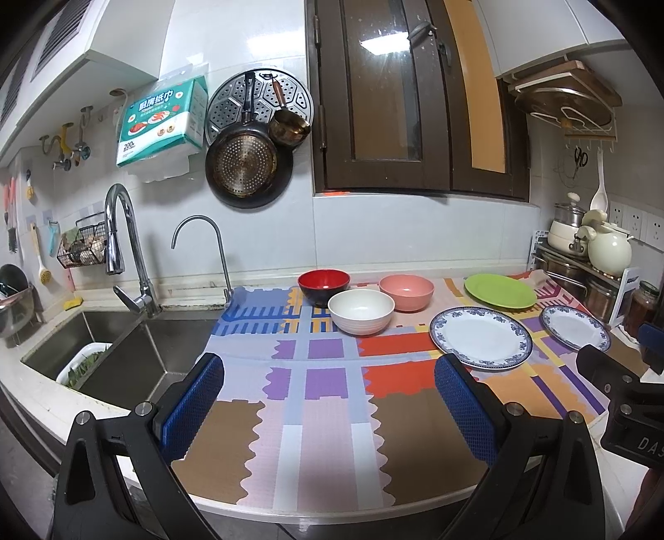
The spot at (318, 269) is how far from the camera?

630 mm.

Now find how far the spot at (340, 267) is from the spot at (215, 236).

346 mm.

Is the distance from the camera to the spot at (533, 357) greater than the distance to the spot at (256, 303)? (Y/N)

N.

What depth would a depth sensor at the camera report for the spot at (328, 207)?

614 mm.

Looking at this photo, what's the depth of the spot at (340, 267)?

675 mm.

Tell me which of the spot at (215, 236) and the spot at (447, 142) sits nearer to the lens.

The spot at (447, 142).

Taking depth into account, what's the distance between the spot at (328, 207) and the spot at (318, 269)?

158 mm.

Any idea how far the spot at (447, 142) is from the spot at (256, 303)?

625 mm.

